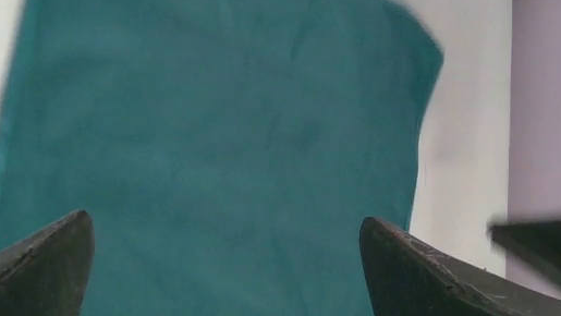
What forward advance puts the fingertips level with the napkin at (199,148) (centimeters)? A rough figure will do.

~17 centimeters.

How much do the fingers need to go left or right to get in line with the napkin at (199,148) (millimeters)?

20 millimeters left.

